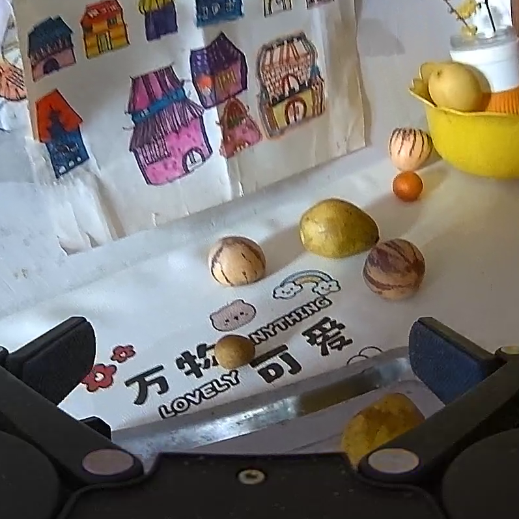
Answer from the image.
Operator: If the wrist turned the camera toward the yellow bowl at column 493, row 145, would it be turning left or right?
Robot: Right
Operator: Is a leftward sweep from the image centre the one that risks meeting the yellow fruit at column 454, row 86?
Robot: No
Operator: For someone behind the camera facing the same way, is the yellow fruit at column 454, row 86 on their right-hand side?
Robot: Yes
